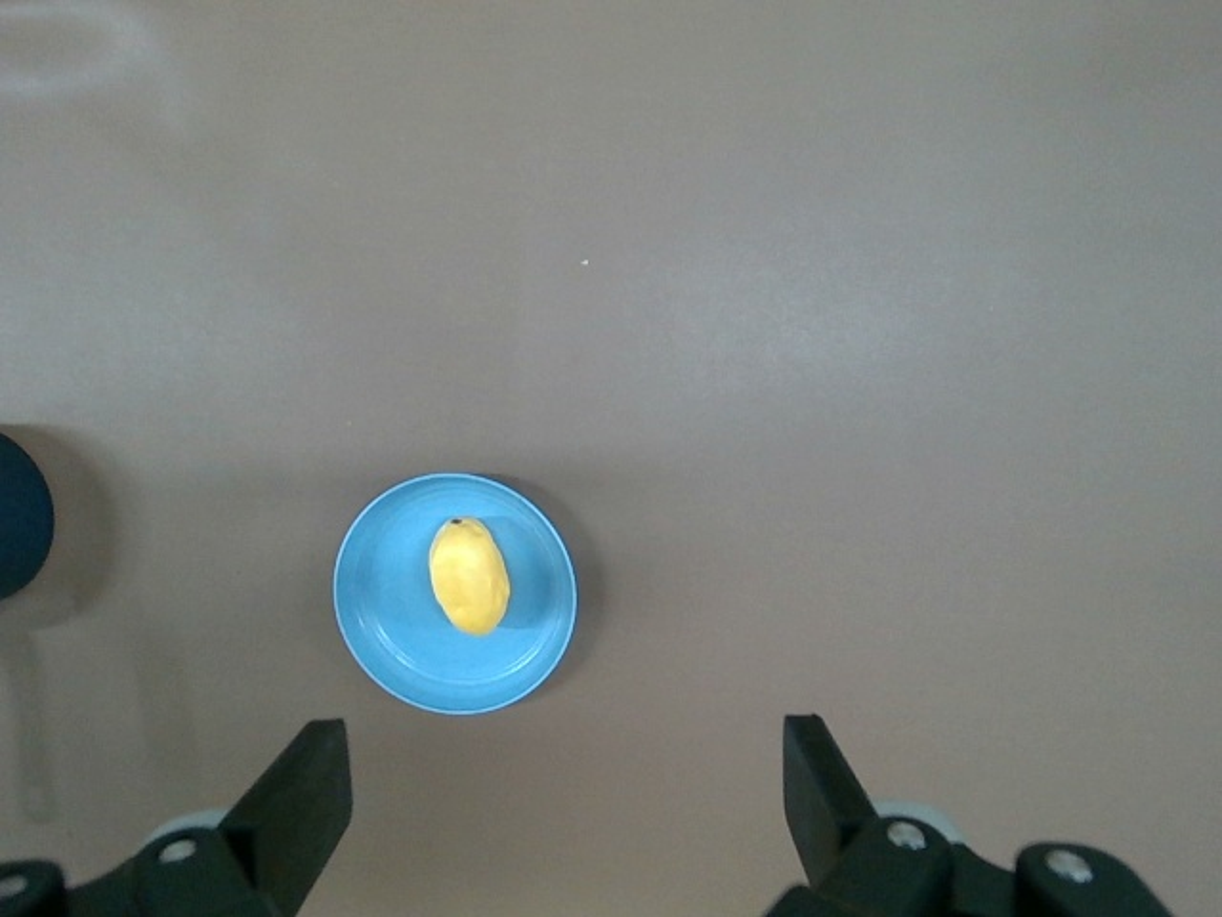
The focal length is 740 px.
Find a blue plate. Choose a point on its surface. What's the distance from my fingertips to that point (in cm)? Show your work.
Where the fingertips would meet: at (566, 730), depth ≈ 16.4 cm
Blue plate: at (434, 667), depth ≈ 61.3 cm
Forward = object depth - fingertip depth = 61.3 - 16.4 = 44.9 cm
Right of the fingertips ≈ -14.0 cm
Down from the fingertips ≈ 11.2 cm
Distance = √(forward² + right² + down²) = √(44.9² + (-14.0)² + 11.2²) = 48.3 cm
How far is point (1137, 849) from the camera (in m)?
0.59
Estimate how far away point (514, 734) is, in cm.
62.2
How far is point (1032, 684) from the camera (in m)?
0.59
